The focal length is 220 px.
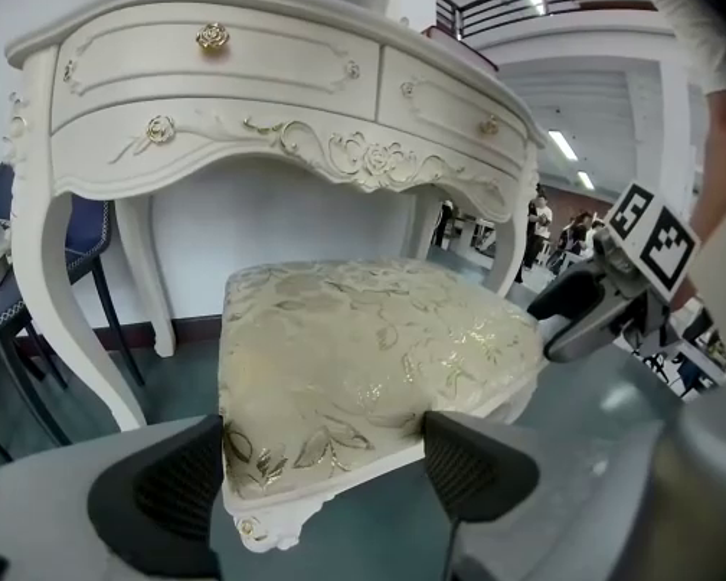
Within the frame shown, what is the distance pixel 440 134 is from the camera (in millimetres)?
299

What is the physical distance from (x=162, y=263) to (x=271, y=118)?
22.83 inches

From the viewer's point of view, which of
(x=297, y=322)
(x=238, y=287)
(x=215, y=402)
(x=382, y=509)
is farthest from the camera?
(x=215, y=402)

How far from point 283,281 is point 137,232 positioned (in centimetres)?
55.8

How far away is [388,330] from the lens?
0.392 ft

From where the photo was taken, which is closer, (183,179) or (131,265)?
(183,179)

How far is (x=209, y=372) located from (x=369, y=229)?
0.725 metres

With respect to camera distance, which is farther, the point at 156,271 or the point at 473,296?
the point at 156,271

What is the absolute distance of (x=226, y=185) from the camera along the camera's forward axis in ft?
1.637

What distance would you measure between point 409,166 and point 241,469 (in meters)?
0.361

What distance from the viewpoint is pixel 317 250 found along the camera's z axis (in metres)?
0.717

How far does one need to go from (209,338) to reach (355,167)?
0.724 metres

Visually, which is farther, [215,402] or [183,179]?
[215,402]

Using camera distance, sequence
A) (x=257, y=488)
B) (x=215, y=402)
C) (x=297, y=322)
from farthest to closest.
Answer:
(x=215, y=402) → (x=297, y=322) → (x=257, y=488)

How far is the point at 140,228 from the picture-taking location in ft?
1.211

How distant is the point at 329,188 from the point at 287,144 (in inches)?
18.08

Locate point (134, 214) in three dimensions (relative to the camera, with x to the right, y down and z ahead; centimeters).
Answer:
(-53.7, -20.4, 34.5)

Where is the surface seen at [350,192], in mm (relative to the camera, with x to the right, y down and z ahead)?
(-34, -320, 684)

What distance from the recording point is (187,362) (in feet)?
1.775

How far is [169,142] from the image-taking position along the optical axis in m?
0.140

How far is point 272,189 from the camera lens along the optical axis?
566mm

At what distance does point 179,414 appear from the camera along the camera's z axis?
0.405 metres

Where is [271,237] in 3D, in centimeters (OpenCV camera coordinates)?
(-27.6, -16.9, 62.3)
